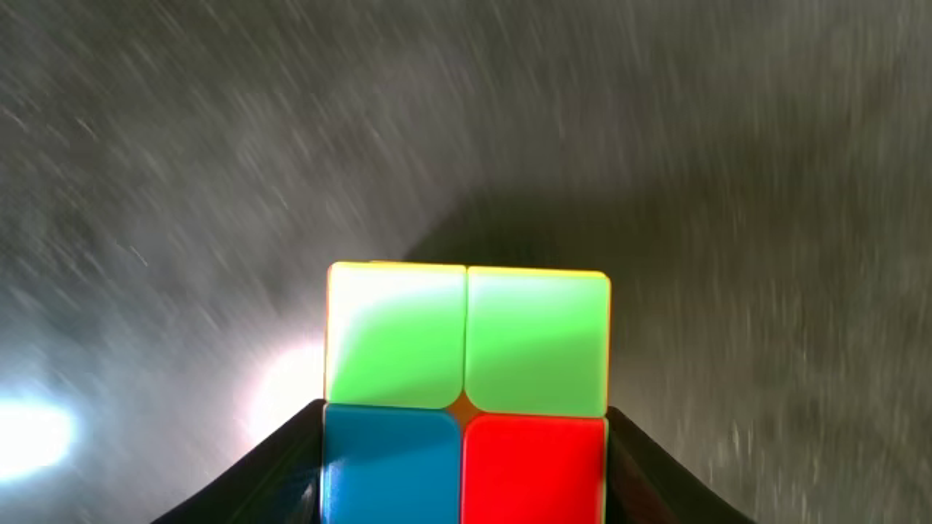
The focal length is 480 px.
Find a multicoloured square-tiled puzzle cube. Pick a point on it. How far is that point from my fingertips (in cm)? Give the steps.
Where the fingertips would meet: pixel (465, 413), depth: about 9.9 cm
Multicoloured square-tiled puzzle cube: pixel (468, 371), depth: about 8.3 cm
Forward = object depth - fingertip depth = 8.3 - 9.9 = -1.6 cm
Right of the fingertips: about 0.0 cm
Down from the fingertips: about -1.2 cm
Distance = sqrt(forward^2 + right^2 + down^2) = sqrt((-1.6)^2 + 0.0^2 + (-1.2)^2) = 2.0 cm
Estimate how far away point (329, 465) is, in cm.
8.3
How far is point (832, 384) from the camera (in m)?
0.134
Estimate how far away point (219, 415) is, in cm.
14.6
